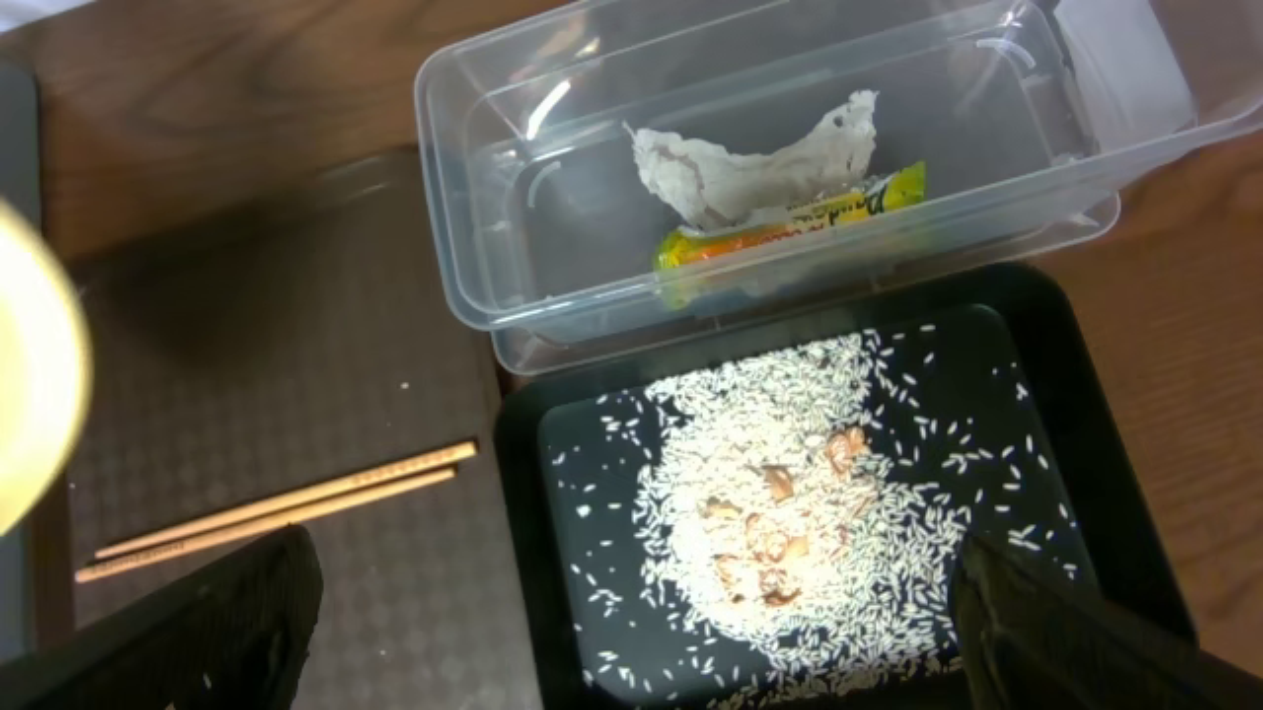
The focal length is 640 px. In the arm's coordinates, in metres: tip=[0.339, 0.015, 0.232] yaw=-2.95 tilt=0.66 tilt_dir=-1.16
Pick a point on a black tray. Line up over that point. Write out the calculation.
Black tray: pixel (1007, 296)
Going straight down, the gripper lands at: (706, 517)
Gap right in the image ≈ 0.149 m
Gap up in the image ≈ 0.107 m
Image right, in the arm's axes = (cos(yaw), sin(yaw)) = (cos(-2.95), sin(-2.95)) = (-0.982, -0.190)
Image up, in the arm's axes = (-sin(yaw), cos(yaw)) = (0.190, -0.982)
Move = gap right × image right + gap up × image up = 0.149 × (-0.982, -0.190) + 0.107 × (0.190, -0.982) = (-0.126, -0.133) m
Goal = tip + move = (0.339, 0.015) + (-0.126, -0.133) = (0.213, -0.118) m
Distance to move = √((-0.126)² + (-0.133)²) = 0.183 m
Already lined up (within 0.02 m)? 0.183 ≥ 0.02, so no
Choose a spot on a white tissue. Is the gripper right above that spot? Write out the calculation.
White tissue: pixel (713, 184)
Going straight down, the gripper lands at: (706, 517)
Gap right in the image ≈ 0.007 m
Gap up in the image ≈ 0.168 m
Image right, in the arm's axes = (cos(yaw), sin(yaw)) = (cos(-2.95), sin(-2.95)) = (-0.982, -0.190)
Image up, in the arm's axes = (-sin(yaw), cos(yaw)) = (0.190, -0.982)
Move = gap right × image right + gap up × image up = 0.007 × (-0.982, -0.190) + 0.168 × (0.190, -0.982) = (0.025, -0.166) m
Goal = tip + move = (0.339, 0.015) + (0.025, -0.166) = (0.364, -0.151) m
Distance to move = √(0.025² + (-0.166)²) = 0.168 m
Lined up (within 0.02 m)? 0.168 ≥ 0.02, so no
